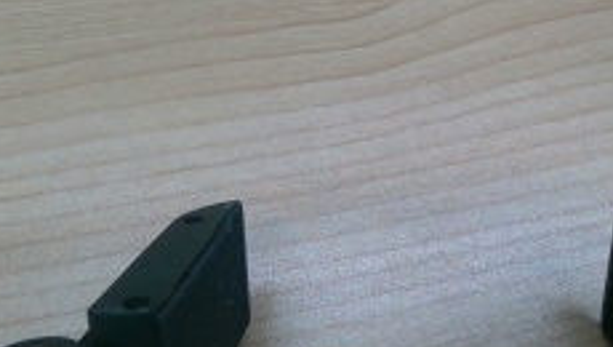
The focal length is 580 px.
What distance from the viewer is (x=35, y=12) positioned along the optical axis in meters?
0.158

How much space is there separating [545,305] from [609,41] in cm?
7.4

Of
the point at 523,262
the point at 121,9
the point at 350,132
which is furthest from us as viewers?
the point at 121,9

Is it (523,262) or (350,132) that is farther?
(350,132)

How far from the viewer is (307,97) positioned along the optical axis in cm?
13.7

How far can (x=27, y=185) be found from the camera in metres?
0.130

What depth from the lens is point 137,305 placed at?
2.69 inches

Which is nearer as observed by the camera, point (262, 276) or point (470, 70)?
point (262, 276)

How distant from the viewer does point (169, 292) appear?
70mm

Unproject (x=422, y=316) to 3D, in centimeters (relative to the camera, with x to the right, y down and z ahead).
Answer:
(2.2, 2.7, 10.7)

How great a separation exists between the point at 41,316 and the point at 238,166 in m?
0.048

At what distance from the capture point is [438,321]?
0.106 meters

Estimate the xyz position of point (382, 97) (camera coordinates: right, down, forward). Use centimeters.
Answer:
(1.8, -1.8, 13.6)

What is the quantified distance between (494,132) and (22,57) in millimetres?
114

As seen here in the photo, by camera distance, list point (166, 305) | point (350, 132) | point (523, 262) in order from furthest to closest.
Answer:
point (350, 132), point (523, 262), point (166, 305)

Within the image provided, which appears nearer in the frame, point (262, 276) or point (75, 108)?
point (262, 276)

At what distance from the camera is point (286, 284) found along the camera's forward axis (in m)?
0.113

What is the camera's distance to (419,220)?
0.118m

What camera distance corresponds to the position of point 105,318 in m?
0.066

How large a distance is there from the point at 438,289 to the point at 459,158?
31 mm

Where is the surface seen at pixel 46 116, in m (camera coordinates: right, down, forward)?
(-0.058, -0.013, 0.139)

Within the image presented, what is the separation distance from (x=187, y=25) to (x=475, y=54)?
72 millimetres
